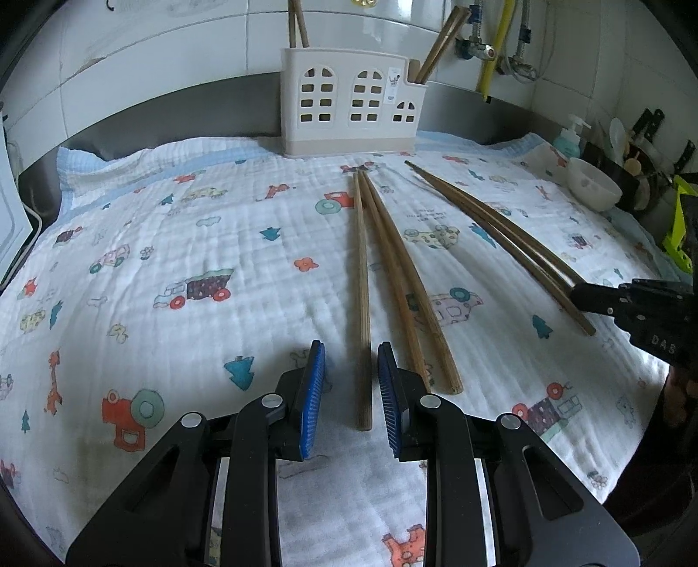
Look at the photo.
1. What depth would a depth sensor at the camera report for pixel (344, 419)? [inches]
About 4.2 in
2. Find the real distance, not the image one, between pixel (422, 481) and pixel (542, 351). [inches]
About 4.2 in
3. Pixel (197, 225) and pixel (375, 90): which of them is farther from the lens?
Pixel (375, 90)
